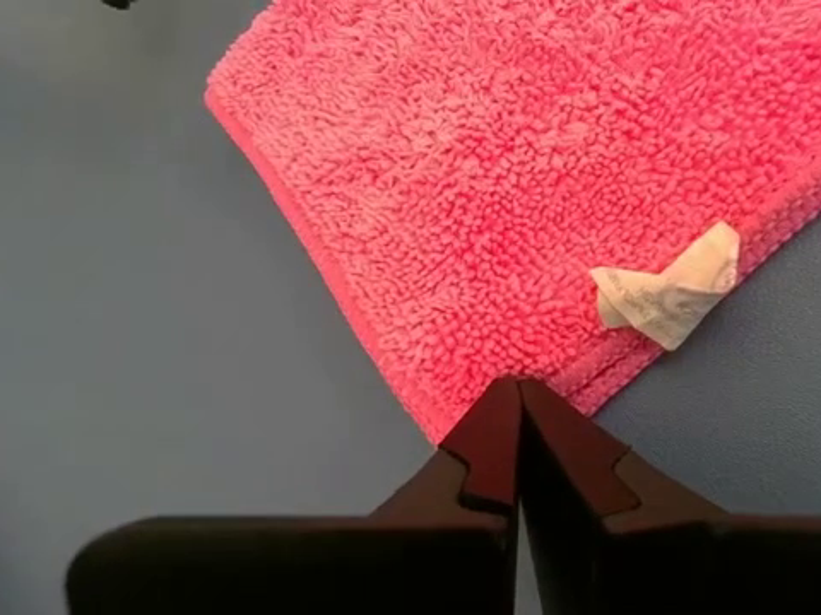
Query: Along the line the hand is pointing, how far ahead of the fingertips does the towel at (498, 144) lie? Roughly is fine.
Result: 3 centimetres
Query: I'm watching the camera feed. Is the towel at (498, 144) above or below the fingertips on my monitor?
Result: above
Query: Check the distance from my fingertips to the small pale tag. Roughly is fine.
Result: 3 centimetres
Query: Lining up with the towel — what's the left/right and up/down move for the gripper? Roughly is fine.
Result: left 0 centimetres, then up 5 centimetres
